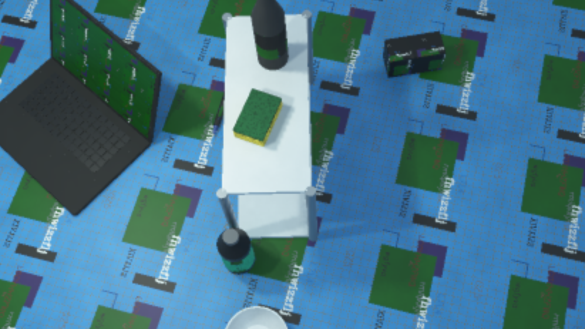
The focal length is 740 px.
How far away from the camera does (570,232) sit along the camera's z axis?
1540 mm

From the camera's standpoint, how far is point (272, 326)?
1.48m

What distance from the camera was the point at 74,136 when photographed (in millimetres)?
1665

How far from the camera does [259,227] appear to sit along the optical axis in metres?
1.56

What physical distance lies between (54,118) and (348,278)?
0.75 m

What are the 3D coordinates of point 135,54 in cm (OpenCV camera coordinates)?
(-32.0, -22.4, 151.8)

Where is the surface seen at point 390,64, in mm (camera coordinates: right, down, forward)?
(218, -221, 1649)

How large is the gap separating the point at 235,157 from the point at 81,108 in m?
0.52

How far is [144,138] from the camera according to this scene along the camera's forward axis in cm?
165.6

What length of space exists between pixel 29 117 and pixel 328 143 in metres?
0.68

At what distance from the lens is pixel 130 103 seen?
1.62 meters

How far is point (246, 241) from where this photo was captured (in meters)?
1.44

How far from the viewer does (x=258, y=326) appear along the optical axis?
148.7 cm

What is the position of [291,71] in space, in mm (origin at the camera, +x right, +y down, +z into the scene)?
(-3, -176, 1414)

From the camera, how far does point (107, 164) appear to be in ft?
5.36
